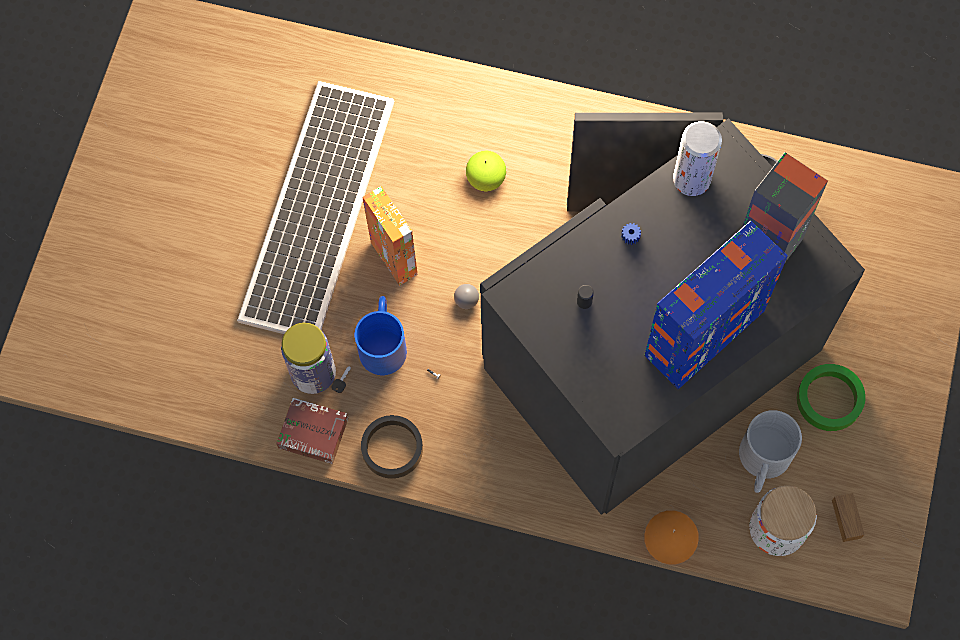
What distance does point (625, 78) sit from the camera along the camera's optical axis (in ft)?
12.09

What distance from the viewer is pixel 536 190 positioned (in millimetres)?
2749

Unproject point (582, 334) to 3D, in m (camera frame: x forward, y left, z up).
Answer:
(2.320, -0.139, -0.020)

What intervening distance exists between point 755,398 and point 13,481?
5.171 feet

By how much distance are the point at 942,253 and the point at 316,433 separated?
1.03m

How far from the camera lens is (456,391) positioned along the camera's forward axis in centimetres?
263.5

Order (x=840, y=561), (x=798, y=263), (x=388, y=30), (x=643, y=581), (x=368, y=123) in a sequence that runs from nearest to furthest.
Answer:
(x=798, y=263) < (x=840, y=561) < (x=368, y=123) < (x=643, y=581) < (x=388, y=30)

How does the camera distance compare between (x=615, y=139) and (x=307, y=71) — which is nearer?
(x=615, y=139)

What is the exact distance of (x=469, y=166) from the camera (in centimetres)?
271.1

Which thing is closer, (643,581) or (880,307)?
(880,307)

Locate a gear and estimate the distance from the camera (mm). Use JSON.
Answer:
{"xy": [633, 235], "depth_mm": 2351}

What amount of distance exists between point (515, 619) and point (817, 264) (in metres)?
1.21

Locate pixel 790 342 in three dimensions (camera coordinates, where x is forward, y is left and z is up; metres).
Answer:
(2.405, -0.438, -0.032)

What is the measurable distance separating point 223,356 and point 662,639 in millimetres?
1117

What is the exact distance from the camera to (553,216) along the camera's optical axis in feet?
8.97

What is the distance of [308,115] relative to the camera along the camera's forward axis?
2.78m

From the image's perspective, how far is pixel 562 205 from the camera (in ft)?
8.99

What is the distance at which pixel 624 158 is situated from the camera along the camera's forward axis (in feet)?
8.35
